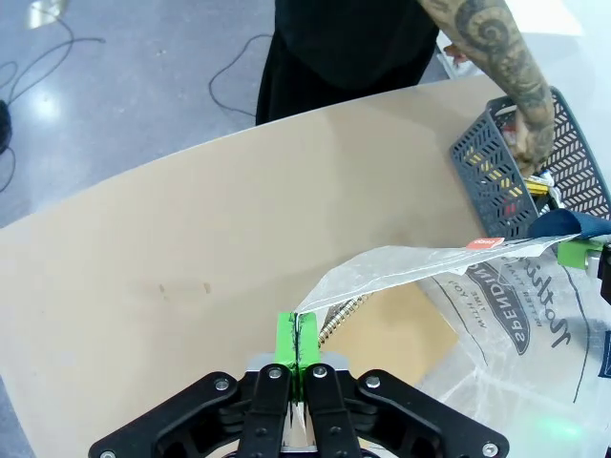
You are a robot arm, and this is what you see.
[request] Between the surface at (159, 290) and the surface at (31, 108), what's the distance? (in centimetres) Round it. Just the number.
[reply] 174
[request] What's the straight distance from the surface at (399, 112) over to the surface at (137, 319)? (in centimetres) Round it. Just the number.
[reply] 44
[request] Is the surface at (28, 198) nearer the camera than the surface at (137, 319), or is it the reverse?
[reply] surface at (137, 319)
